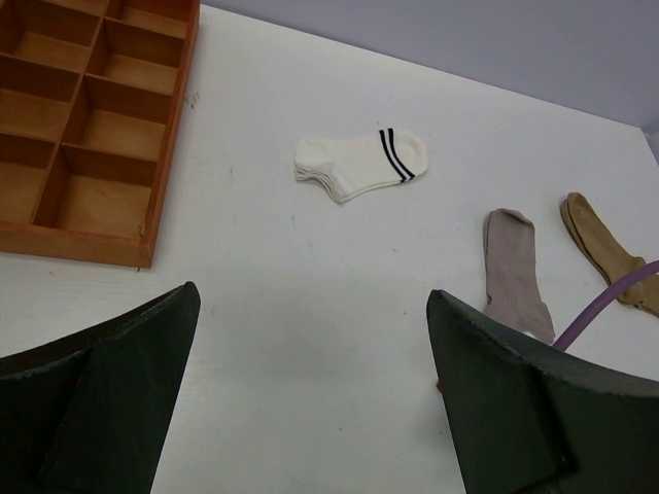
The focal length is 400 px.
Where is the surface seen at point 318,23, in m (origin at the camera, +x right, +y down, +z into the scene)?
(-0.013, -0.322, 0.568)

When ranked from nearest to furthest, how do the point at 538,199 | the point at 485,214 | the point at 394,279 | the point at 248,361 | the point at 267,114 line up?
the point at 248,361 → the point at 394,279 → the point at 267,114 → the point at 485,214 → the point at 538,199

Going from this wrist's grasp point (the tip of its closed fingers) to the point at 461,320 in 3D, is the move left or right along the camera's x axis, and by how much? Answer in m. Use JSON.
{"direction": "right", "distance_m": 0.043}

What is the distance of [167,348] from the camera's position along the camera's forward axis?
0.121 metres

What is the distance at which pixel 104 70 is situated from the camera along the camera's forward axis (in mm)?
441

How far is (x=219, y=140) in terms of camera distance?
0.461m

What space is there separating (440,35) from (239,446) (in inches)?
23.49

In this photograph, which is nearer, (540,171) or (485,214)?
(485,214)

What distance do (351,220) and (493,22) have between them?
0.373 metres

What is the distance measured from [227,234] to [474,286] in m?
0.302

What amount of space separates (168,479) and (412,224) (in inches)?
14.42

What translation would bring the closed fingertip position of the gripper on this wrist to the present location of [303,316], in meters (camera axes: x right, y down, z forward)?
(-0.019, 0.050, 0.260)

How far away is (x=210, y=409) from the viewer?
347 mm

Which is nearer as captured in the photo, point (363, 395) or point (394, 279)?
point (363, 395)

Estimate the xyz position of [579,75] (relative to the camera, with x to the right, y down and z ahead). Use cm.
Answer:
(42.1, -29.2, 66.7)

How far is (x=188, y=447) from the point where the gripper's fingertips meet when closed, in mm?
257

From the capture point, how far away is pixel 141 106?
1.377 feet

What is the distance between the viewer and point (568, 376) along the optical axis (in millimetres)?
73

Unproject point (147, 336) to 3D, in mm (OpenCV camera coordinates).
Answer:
(-49, 23, 109)

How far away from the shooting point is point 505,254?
1.745 feet

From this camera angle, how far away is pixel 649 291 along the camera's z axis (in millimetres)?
588

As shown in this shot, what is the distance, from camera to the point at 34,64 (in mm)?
375

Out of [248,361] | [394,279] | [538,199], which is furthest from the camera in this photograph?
[538,199]

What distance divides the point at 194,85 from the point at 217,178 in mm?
132

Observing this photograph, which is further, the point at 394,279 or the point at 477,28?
the point at 477,28

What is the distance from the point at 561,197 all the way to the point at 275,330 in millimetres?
504

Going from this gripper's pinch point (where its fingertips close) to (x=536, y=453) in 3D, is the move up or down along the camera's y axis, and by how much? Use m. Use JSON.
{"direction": "down", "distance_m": 0.019}
